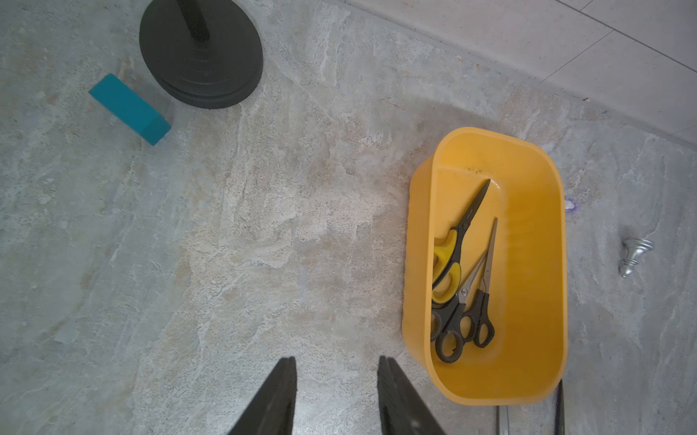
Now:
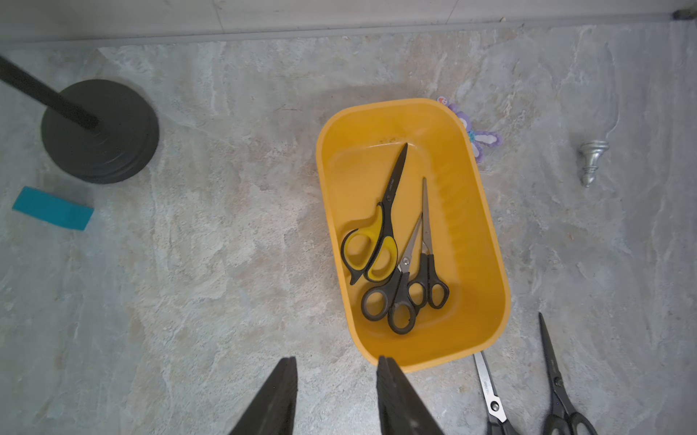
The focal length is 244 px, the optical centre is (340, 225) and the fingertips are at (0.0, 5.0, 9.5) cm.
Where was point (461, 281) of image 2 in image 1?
[507, 328]
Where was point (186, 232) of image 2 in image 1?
[261, 188]
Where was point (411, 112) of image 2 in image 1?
[512, 153]
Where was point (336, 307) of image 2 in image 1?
[388, 316]
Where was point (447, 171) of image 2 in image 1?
[524, 220]
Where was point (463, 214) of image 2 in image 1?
[531, 266]
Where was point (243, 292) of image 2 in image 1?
[303, 270]
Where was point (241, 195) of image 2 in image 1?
[327, 170]
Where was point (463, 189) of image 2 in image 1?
[541, 242]
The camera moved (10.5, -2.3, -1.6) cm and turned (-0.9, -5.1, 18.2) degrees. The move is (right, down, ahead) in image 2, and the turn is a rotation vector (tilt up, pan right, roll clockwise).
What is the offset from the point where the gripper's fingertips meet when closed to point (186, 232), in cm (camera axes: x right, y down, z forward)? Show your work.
Same point in image 1: (261, 188)
Lens distortion: small
Corrected for the turn = (261, 188) rotated by (0.9, 5.1, -18.2) degrees = (276, 208)
Disparity in x = 276 - 186 = 90 px
Pixels from centre = 276 - 340 = -64 px
Depth = (focal length × move right - pixels from centre × move ahead) / disparity = (244 × 10.5 - (-64) × (-1.6)) / 90 = (2562 - 102.4) / 90 = 2459.6 / 90 = 27.3 cm
Right of the camera = (x - centre x) × depth / focal length = (186 - 340) × 27.3 / 244 = -17.2 cm
Down from the camera = (y - centre y) × depth / focal length = (232 - 225) × 27.3 / 244 = 0.8 cm
Offset = (right, down, depth) - fingertips = (-17.2, 0.8, 27.3) - (0.0, 5.0, 9.5) = (-17.2, -4.2, 17.8) cm
Between the fingers? no
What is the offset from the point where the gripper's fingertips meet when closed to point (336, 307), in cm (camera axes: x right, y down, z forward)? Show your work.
Same point in image 1: (388, 316)
Lens distortion: small
Corrected for the turn = (388, 316) rotated by (0.9, 5.1, -18.2) degrees = (437, 291)
Disparity in x = 437 - 336 = 101 px
Pixels from centre = 437 - 340 = 97 px
Depth = (focal length × move right - pixels from centre × move ahead) / disparity = (244 × 10.5 - 97 × (-1.6)) / 101 = (2562 - (-155.2)) / 101 = 2717.2 / 101 = 26.9 cm
Right of the camera ≈ -0.5 cm
Down from the camera ≈ 8.5 cm
Offset = (right, down, depth) - fingertips = (-0.5, 8.5, 26.9) - (0.0, 5.0, 9.5) = (-0.5, 3.5, 17.4) cm
Between the fingers? no
